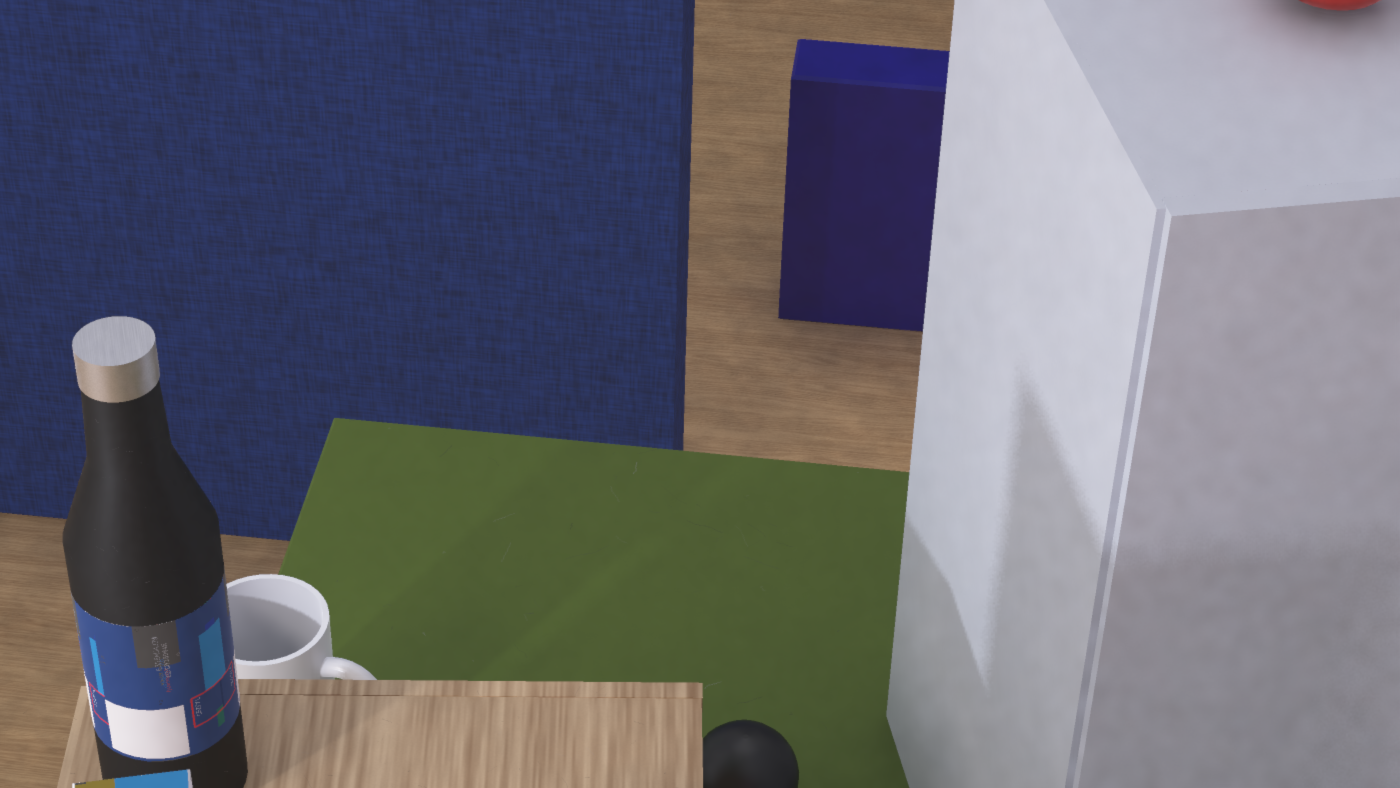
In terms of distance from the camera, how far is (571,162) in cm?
256.5

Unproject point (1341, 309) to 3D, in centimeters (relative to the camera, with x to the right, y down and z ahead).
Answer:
(23.1, -3.0, 96.4)

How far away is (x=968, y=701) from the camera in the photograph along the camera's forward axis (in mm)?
1261

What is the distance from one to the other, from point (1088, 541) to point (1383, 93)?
0.204m

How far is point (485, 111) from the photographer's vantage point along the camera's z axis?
2541mm

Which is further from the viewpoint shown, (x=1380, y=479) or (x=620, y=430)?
(x=620, y=430)

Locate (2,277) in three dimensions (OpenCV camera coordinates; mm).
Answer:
(-714, -119, 2737)

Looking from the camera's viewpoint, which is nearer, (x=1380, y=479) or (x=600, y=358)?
(x=1380, y=479)

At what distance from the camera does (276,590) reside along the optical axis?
4.468ft

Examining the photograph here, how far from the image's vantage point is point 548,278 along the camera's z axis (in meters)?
2.655

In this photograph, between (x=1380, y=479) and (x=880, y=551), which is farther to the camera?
(x=880, y=551)

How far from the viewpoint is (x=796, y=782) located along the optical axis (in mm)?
1362

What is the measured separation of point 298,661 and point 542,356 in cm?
141.3

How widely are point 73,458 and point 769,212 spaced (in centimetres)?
99.3

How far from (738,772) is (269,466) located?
159.0 cm

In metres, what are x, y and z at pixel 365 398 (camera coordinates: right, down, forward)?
(-0.348, 0.005, 2.781)

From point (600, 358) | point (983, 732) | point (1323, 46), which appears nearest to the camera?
point (1323, 46)

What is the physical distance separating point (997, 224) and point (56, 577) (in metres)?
1.940

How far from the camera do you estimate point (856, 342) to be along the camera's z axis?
322.8cm

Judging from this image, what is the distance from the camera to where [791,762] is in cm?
135.9

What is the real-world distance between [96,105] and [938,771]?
1512 mm

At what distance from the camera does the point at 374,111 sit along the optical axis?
2556 millimetres

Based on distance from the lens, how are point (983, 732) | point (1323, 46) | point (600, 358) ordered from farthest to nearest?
1. point (600, 358)
2. point (983, 732)
3. point (1323, 46)
